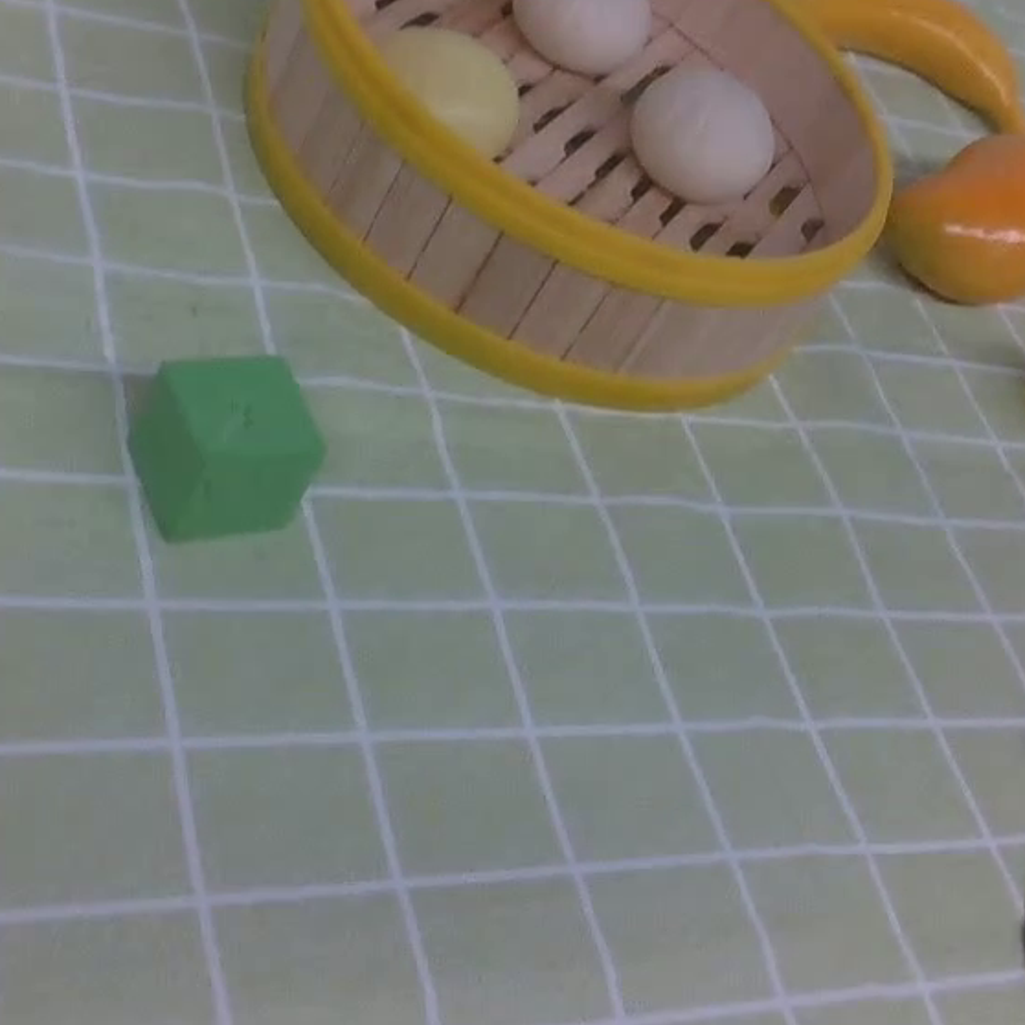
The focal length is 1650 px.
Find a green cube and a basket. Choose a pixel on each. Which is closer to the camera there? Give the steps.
Green cube: at (223, 428), depth ≈ 41.9 cm
Basket: at (616, 294), depth ≈ 49.3 cm
Depths: 41.9 < 49.3
Closer to the camera: green cube
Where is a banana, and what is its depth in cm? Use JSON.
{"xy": [893, 19], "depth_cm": 74.0}
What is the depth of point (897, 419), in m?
0.63
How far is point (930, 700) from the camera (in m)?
0.53
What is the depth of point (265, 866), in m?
0.38
